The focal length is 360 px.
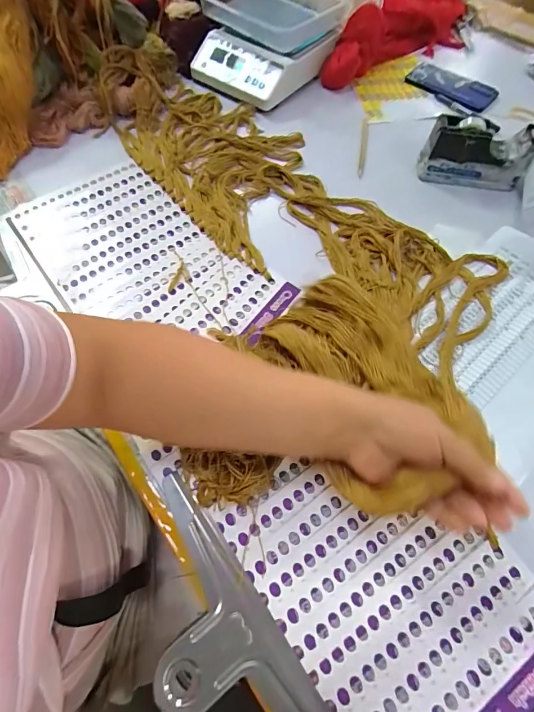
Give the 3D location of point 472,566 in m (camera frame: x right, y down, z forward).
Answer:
(0.194, 0.199, 0.342)

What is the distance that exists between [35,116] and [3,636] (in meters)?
0.70

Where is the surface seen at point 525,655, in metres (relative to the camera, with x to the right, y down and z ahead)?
(0.223, 0.258, 0.314)

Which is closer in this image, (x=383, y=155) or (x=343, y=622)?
(x=343, y=622)

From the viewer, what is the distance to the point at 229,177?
22.09 inches

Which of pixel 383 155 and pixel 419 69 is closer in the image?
pixel 383 155

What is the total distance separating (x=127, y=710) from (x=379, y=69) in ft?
4.53

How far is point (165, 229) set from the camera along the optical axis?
521 mm

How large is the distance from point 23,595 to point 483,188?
716 millimetres

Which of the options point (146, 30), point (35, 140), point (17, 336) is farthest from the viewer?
point (146, 30)

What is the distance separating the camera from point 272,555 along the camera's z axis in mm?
346

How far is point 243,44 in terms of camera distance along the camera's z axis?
0.63m

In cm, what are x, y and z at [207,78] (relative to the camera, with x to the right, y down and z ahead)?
(-11.3, -52.6, 67.1)

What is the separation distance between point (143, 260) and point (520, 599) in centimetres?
56.3

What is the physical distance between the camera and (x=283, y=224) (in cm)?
61.2

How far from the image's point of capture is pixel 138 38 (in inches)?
24.98

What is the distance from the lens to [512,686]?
30.5 cm

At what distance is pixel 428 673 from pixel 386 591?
0.07 meters

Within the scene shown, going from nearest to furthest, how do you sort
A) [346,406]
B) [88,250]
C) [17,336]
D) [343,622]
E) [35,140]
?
[17,336] → [346,406] → [343,622] → [88,250] → [35,140]

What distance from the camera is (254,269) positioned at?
49.1 centimetres

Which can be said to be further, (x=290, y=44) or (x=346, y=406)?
(x=290, y=44)

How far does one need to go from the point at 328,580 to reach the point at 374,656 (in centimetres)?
6.5

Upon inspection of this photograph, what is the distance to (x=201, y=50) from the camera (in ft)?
2.14
